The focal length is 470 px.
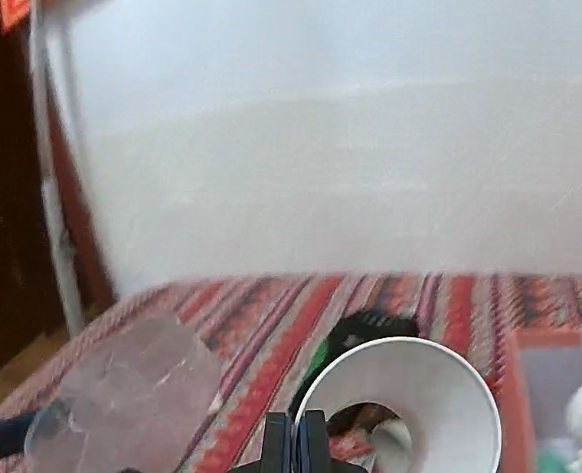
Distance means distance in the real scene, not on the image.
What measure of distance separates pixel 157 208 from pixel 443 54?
0.658 meters

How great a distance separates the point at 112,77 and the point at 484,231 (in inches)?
31.69

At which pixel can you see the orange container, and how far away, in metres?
[516, 401], 0.290 metres

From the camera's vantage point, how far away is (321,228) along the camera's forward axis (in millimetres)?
882

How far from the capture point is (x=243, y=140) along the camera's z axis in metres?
0.881

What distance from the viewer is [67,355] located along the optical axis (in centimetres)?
73.6

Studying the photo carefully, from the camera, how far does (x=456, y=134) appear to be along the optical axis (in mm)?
735

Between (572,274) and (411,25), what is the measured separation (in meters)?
0.501

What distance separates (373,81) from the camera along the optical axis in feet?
2.483

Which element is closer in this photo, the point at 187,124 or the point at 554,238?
the point at 554,238

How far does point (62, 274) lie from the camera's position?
3.311 feet

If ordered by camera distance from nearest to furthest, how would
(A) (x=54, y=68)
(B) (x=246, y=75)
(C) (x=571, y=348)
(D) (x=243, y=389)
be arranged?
1. (C) (x=571, y=348)
2. (D) (x=243, y=389)
3. (B) (x=246, y=75)
4. (A) (x=54, y=68)

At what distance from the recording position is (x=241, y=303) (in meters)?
0.795

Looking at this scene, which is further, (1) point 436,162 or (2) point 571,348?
(1) point 436,162

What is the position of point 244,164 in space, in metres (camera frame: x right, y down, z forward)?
(-0.088, -0.138, 0.897)

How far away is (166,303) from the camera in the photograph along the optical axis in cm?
85.3

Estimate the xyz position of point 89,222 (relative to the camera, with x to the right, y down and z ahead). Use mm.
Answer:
(-497, -46, 1102)

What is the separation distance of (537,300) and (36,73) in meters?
1.084

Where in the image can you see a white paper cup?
[413, 431]
